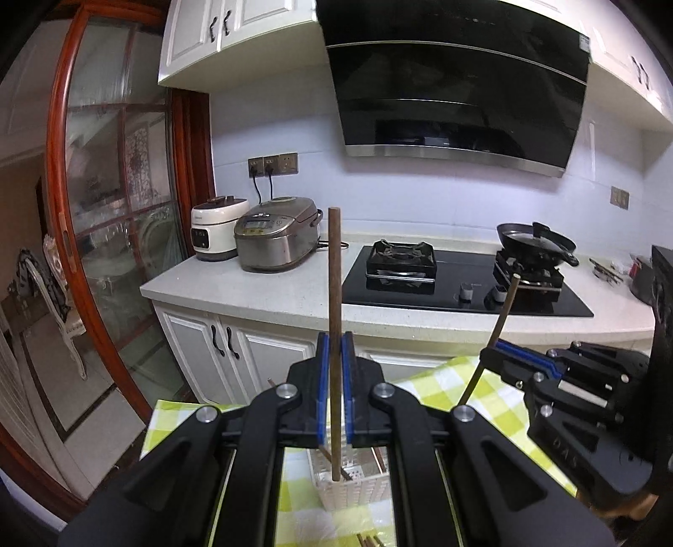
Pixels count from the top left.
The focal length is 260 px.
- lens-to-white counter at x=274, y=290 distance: 0.750 m
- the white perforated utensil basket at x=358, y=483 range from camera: 0.218 m
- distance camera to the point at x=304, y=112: 0.953 m
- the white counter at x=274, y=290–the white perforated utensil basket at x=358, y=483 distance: 0.601 m
